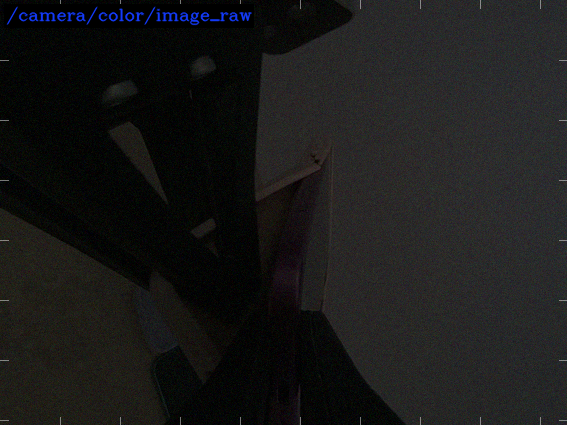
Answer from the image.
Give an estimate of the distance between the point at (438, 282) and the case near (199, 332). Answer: 495 mm
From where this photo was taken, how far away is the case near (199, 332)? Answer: 83 mm
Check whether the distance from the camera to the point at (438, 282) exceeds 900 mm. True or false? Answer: false
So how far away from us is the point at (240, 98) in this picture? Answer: 85 mm
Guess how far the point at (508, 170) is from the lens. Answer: 448 mm
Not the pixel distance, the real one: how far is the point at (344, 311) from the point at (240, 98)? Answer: 548 mm
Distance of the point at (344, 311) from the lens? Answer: 584 mm
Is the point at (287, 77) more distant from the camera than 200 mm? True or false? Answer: true
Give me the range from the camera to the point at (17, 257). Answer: 283 mm
